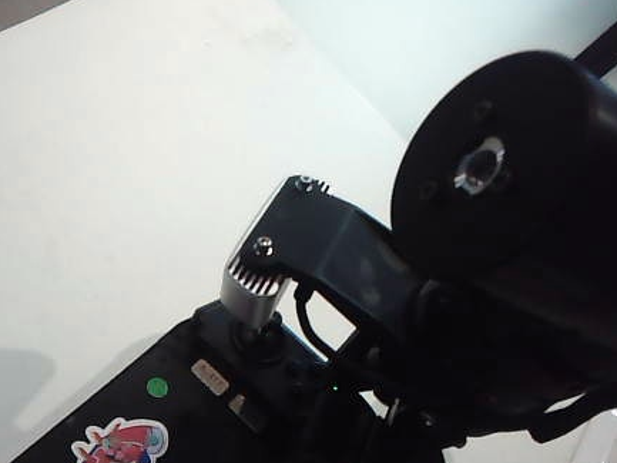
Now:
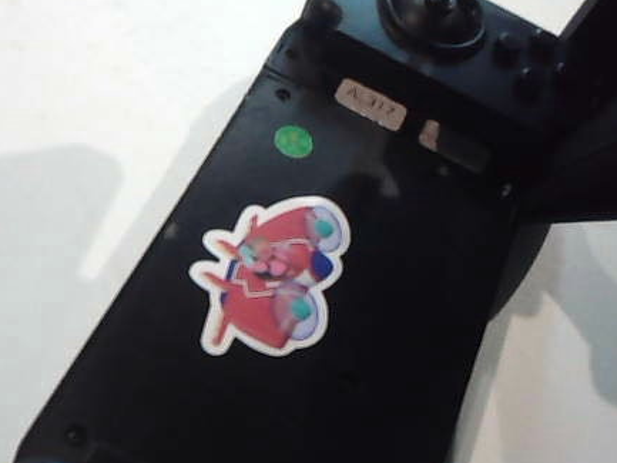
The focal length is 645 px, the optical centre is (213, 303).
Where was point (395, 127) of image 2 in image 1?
[218, 393]
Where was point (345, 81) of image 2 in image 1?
[200, 360]
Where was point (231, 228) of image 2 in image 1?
[103, 427]
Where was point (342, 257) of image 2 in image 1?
[157, 458]
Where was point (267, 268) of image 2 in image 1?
[113, 454]
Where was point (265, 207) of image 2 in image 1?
[127, 420]
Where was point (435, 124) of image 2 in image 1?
[242, 397]
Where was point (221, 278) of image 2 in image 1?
[87, 453]
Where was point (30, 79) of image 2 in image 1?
[32, 305]
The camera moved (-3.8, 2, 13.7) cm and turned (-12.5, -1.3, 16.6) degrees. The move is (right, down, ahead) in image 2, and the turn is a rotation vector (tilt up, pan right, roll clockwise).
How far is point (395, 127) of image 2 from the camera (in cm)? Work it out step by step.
In image 1: (218, 393)
Lens distortion: small
Without the rotation = (218, 393) rotated by (12.5, 1.3, -16.6) degrees = (238, 246)
Shift in x = 238 − 395 = -157 px
Pixels from centre = 238 − 213 = 25 px
Depth = (focal length × move right − pixels from centre × move ahead) / shift = (645 × (-3.8) − 25 × 13.7) / (-157) = (-2451 − 342.5) / (-157) = -2793.5 / (-157) = 17.8 cm
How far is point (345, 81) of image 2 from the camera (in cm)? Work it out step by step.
In image 1: (200, 360)
Lens distortion: small
Without the rotation = (200, 360) rotated by (12.5, 1.3, -16.6) degrees = (211, 220)
Shift in y = 220 − 81 = 139 px
Pixels from centre = 220 − 303 = -83 px
Depth = (focal length × move down − pixels from centre × move ahead) / shift = (645 × 2 − (-83) × 13.7) / 139 = (1290 − (-1137.1)) / 139 = 2427.1 / 139 = 17.5 cm
